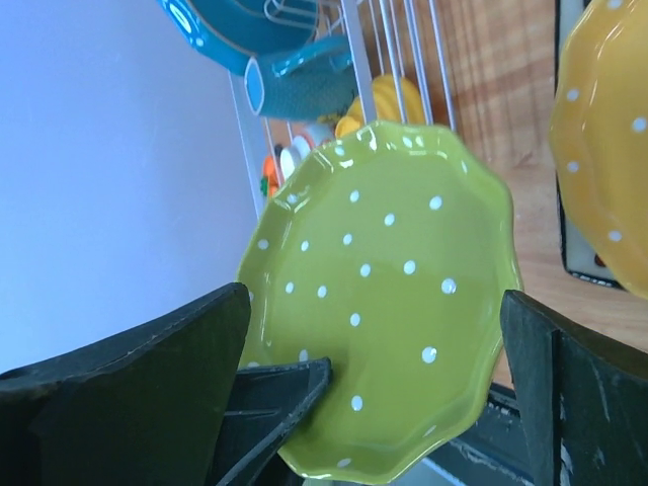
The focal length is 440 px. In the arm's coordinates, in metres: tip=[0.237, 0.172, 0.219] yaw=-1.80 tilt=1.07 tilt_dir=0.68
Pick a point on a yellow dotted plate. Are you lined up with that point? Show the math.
Yellow dotted plate: at (378, 268)
Spot straight below the gripper: (633, 218)
Gap right in the picture ≈ -0.078 m
Gap up in the picture ≈ -0.028 m
Picture right, in the arm's axes = (cos(yaw), sin(yaw)) = (cos(-1.80), sin(-1.80)) = (-0.227, -0.974)
Picture up, in the arm's axes = (-sin(yaw), cos(yaw)) = (0.974, -0.227)
Move = gap right × picture right + gap up × picture up = -0.078 × (-0.227, -0.974) + (-0.028) × (0.974, -0.227) = (-0.010, 0.082) m
New position = tip + move = (0.237, 0.172) + (-0.010, 0.082) = (0.227, 0.254) m
Length of the move = √((-0.010)² + 0.082²) = 0.083 m
Lined up (within 0.02 m)? 0.083 ≥ 0.02, so no
